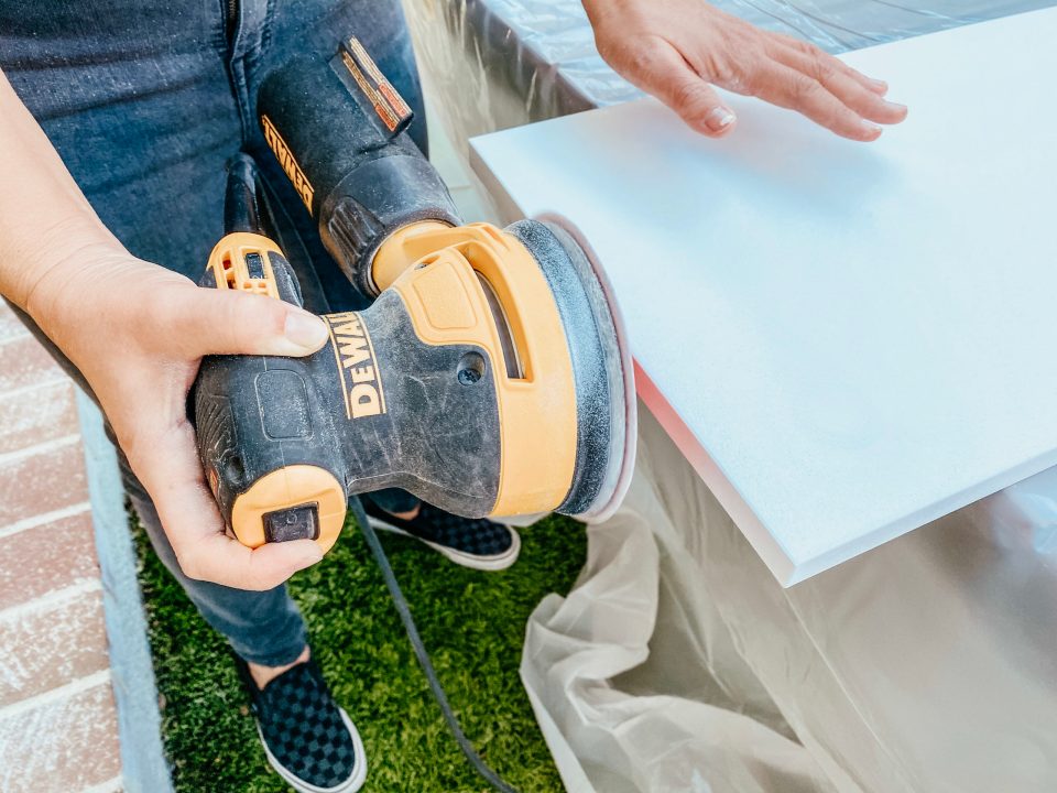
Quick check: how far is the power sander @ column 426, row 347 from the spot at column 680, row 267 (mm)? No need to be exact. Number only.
139
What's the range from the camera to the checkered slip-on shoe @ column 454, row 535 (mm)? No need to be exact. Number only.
836
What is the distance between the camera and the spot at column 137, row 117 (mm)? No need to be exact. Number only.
482
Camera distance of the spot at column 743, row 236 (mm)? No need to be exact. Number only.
461
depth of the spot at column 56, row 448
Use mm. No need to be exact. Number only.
826
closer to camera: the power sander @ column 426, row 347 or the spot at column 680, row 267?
power sander @ column 426, row 347
